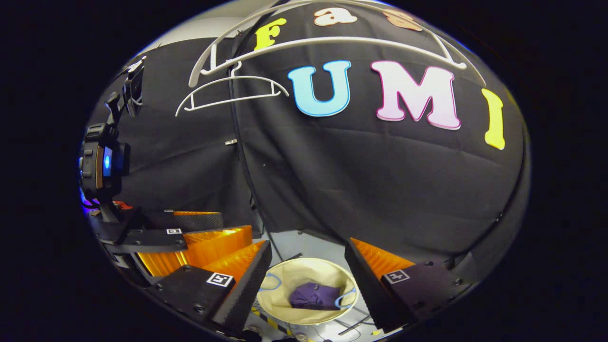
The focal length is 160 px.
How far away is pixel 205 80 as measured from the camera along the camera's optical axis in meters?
0.639

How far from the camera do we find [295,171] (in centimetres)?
90.4

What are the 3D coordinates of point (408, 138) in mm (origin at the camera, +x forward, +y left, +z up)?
(488, -412, 164)

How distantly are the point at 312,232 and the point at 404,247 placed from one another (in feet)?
2.617

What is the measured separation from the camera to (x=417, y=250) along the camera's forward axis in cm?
66.1

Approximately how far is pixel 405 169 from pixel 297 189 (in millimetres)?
687

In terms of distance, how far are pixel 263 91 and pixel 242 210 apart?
0.922m

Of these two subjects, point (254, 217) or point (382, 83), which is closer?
point (382, 83)

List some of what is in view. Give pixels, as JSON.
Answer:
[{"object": "purple garment", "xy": [314, 295]}]

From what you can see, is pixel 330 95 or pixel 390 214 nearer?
pixel 330 95

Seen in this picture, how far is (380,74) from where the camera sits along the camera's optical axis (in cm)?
41.4

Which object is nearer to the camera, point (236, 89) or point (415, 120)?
point (415, 120)

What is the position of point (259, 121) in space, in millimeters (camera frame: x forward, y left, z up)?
(803, 264, 350)

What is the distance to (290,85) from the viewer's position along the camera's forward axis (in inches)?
25.12

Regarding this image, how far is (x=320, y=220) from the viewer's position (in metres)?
1.081

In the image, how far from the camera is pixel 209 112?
704 mm

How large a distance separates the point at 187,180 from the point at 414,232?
1.437m

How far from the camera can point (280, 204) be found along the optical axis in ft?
3.710
